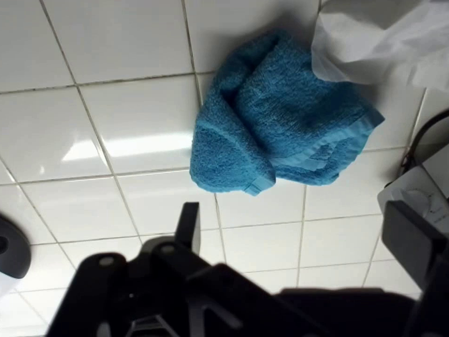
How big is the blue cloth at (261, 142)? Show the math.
Real size ≈ 14.9 cm
Opposite edges: (220, 192), (317, 76)
Size in the image = √((317 - 220)² + (192 - 76)²) = 151 px
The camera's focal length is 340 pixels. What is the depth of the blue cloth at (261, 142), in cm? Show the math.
Distance from the camera = focal length · real size / size in the image = 340 · 14.9 / 151 = 33.5 cm
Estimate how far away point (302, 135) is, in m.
0.313
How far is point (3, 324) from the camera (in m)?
0.626
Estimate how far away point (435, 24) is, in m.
0.272
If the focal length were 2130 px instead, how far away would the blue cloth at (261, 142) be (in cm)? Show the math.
Distance from the camera = focal length · real size / size in the image = 2130 · 14.9 / 151 = 210.2 cm
